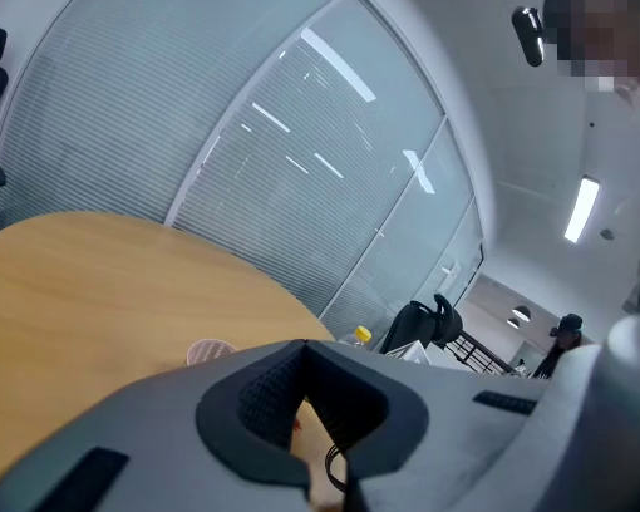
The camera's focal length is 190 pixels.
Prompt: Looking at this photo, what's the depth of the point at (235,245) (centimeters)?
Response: It's 86.7 centimeters away.

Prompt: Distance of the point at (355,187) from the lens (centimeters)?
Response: About 104.4 centimeters from the camera.

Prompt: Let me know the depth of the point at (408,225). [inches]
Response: Roughly 54.7 inches from the viewpoint.

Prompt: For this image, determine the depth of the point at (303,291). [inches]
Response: I'd estimate 46.7 inches.

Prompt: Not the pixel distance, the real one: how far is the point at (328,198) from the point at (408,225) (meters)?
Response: That's roughly 0.753 meters.

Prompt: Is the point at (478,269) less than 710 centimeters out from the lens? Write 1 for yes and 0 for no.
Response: 1

